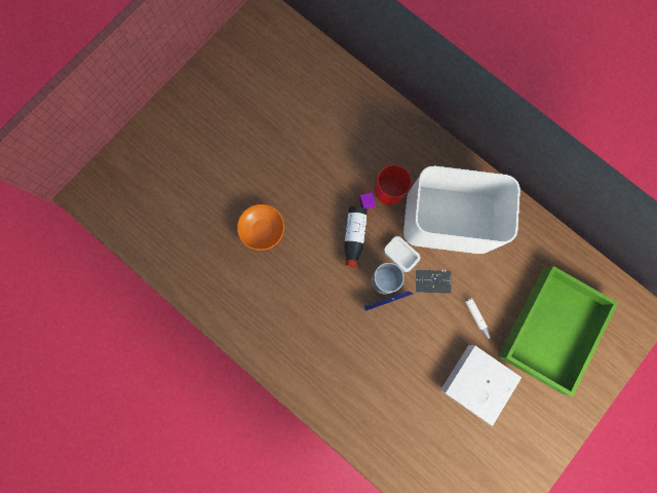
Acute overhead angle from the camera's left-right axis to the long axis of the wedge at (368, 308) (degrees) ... 19
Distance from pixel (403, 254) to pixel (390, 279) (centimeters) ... 7.1
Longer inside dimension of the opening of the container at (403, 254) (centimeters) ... 6.9
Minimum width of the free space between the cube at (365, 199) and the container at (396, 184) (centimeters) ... 1.0
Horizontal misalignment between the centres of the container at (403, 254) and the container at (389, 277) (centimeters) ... 7.6
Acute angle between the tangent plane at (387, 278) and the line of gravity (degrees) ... 90
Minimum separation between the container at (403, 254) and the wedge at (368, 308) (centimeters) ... 4.6
